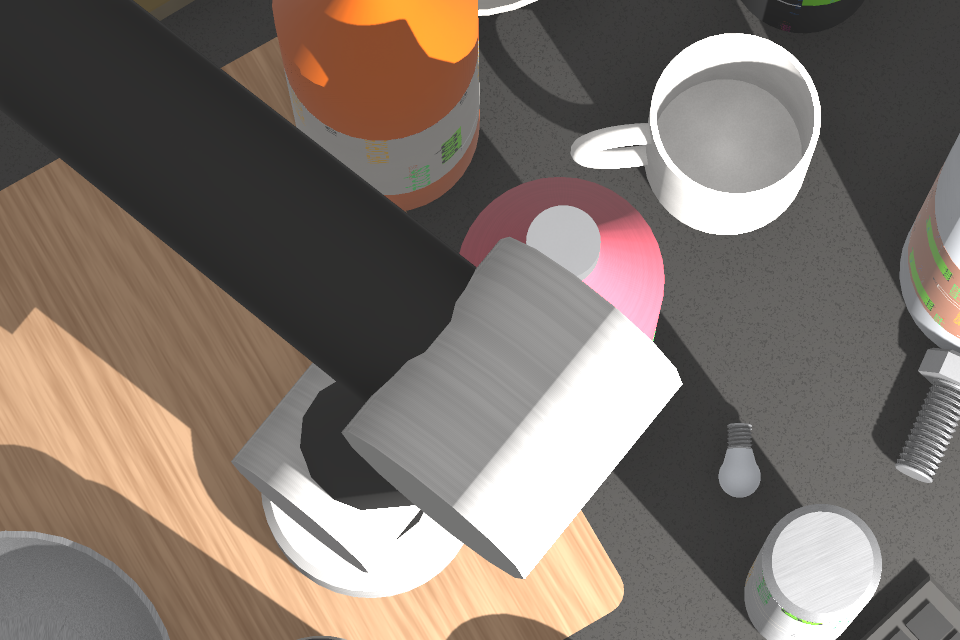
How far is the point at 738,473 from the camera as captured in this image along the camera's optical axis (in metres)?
1.89

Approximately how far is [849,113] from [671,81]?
0.10m

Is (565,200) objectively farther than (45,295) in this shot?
No

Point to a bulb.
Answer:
(739, 463)

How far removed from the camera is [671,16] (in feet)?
6.38

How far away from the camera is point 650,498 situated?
1.90 m

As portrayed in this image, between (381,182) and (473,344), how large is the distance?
57.2cm

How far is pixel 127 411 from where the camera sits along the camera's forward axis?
191.1 cm

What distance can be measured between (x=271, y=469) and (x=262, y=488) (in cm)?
4.0

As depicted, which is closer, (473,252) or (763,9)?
(473,252)

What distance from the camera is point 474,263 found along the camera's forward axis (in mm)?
1672

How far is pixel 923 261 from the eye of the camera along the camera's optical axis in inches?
72.07

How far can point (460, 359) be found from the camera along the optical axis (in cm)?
129.4

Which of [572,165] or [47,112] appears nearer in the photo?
[47,112]

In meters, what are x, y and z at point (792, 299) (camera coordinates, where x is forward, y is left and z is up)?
(1.920, -0.150, 0.010)

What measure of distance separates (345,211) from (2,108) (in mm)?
146

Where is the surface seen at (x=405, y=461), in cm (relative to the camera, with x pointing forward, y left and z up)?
(128.5, 2.4, -4.5)

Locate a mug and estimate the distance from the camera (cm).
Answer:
[720, 134], 193.1 cm

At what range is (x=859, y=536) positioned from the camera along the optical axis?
1764 millimetres
